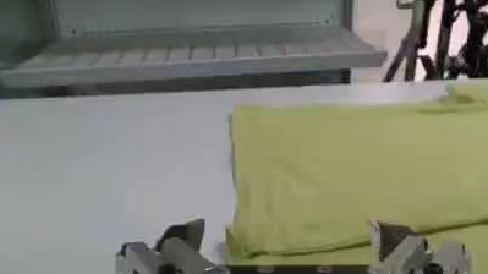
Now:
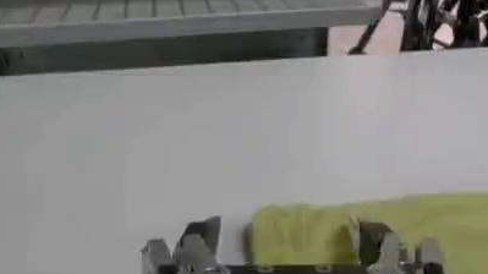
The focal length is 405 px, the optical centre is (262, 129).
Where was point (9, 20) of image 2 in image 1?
[76, 63]
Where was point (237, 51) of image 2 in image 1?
hidden
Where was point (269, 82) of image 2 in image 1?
[259, 102]
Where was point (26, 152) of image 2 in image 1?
[77, 140]
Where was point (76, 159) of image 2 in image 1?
[109, 144]
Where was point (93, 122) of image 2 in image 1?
[124, 124]
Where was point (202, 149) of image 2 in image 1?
[195, 141]
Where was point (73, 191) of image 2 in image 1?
[105, 161]
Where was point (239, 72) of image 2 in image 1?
[238, 95]
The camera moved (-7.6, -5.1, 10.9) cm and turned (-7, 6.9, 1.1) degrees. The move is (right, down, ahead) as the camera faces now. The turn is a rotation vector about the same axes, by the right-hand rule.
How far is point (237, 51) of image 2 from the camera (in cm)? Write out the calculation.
Match in image 1: hidden, so can't triangulate
Depth by eye ≈ 119.9 cm
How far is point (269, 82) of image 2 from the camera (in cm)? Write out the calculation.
Match in image 1: (259, 102)
Lens distortion: small
Corrected for the turn = (259, 102) rotated by (7, -6.9, -1.1) degrees = (208, 52)
Shift in x = 208 - 269 = -61 px
Pixels from centre = 208 - 262 = -54 px
Depth = (focal length · move right - pixels from centre · move ahead) / shift = (405 · (-7.6) - (-54) · 10.9) / (-61) = (-3078 - (-588.6)) / (-61) = -2489.4 / (-61) = 40.8 cm
